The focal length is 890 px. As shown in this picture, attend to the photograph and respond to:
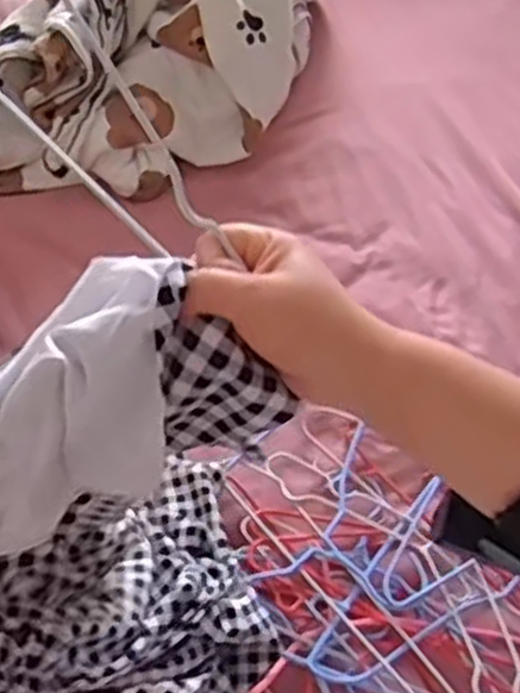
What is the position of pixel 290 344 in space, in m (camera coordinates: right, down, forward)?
(0.015, -0.001, 0.438)

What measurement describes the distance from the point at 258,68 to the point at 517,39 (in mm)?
502

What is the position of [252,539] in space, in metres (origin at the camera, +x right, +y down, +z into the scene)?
(-0.008, 0.195, 0.907)

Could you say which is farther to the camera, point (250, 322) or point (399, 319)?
point (399, 319)

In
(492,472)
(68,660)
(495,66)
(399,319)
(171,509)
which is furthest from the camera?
(495,66)

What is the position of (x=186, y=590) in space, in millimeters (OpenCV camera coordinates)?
(-64, 208, 768)

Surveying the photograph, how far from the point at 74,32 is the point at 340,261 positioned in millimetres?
451

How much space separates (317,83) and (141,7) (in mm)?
294

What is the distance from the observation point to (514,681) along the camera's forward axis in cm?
84.4

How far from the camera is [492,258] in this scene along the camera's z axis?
1165 millimetres

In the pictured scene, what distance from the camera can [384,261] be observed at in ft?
3.796

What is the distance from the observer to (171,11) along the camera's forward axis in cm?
122.0

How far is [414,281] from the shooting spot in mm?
1136

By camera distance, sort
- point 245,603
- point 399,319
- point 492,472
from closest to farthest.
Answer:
point 492,472
point 245,603
point 399,319

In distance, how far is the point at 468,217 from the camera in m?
1.205

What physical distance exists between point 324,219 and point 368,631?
0.551 meters

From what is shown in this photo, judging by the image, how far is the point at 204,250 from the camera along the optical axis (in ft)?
1.525

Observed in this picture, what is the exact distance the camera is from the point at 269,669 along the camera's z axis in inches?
32.17

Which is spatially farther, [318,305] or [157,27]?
[157,27]

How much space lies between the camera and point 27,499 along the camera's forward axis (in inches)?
18.66

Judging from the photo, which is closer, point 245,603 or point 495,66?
point 245,603

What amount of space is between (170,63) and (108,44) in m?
0.090

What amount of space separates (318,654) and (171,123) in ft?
2.272
